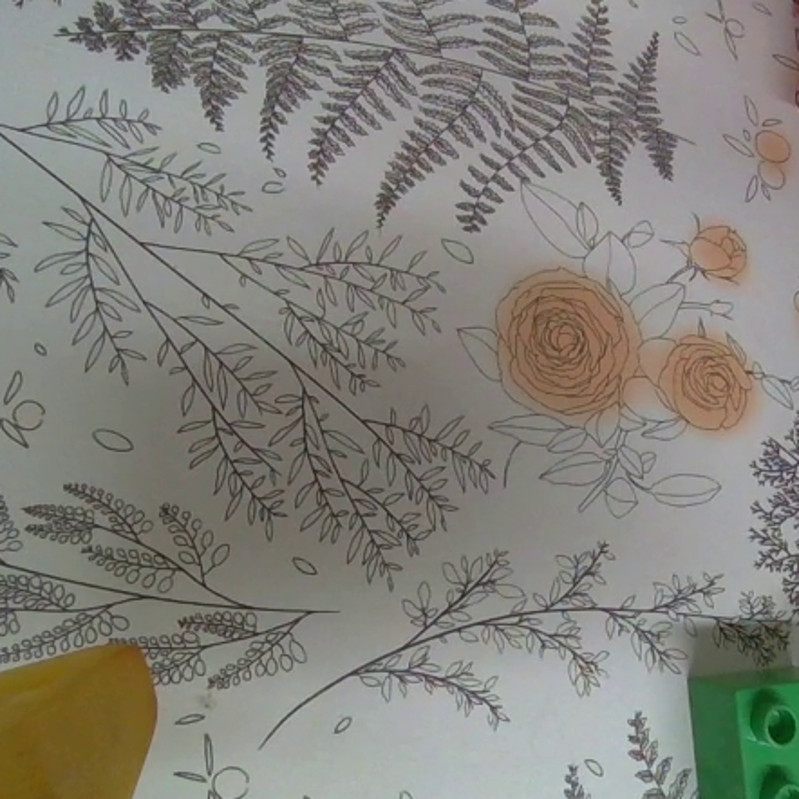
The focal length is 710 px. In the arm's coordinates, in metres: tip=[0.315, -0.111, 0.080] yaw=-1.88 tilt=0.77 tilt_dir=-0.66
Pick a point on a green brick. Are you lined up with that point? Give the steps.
Green brick: pixel (785, 785)
Going straight down, the gripper lands at: (405, 648)
Offset right in the image: about 0.077 m
Offset up in the image: about -0.029 m
Image right, in the arm's axes = (cos(yaw), sin(yaw)) = (cos(-1.88), sin(-1.88)) = (-0.304, -0.953)
Image up, in the arm's axes = (-sin(yaw), cos(yaw)) = (0.953, -0.304)
Move = offset right * image right + offset up * image up = 0.077 * (-0.304, -0.953) + (-0.029) * (0.953, -0.304) = (-0.051, -0.065) m
New position = tip + move = (0.315, -0.111) + (-0.051, -0.065) = (0.264, -0.176) m
Length of the move = sqrt((-0.051)^2 + (-0.065)^2) = 0.083 m
Lined up (within 0.02 m)? 0.083 >= 0.02, so no
